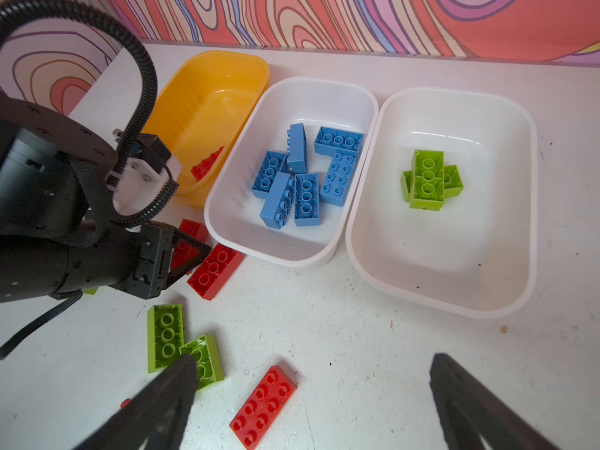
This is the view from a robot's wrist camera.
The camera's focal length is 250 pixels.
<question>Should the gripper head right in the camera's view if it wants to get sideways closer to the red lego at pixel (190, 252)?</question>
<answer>no</answer>
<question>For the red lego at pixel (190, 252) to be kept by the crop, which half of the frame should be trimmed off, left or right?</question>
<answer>right</answer>
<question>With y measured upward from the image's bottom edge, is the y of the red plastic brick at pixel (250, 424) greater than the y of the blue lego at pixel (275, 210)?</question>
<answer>no</answer>
